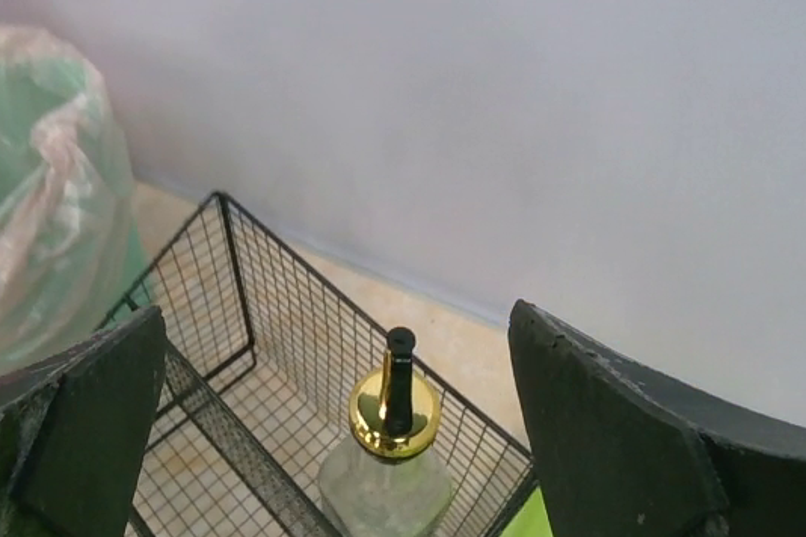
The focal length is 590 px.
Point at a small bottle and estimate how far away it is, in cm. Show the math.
Location: (382, 481)
Opposite edges: (346, 437), (449, 480)
Apparent span = √((449 - 346)² + (480 - 437)²) = 112 px
Physical span ≈ 5.1 cm
Distance = focal length · physical span / apparent span = 590 · 5.1 / 112 = 26.9 cm
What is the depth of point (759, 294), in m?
0.450
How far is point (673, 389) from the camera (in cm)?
9.2
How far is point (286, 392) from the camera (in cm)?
54.7
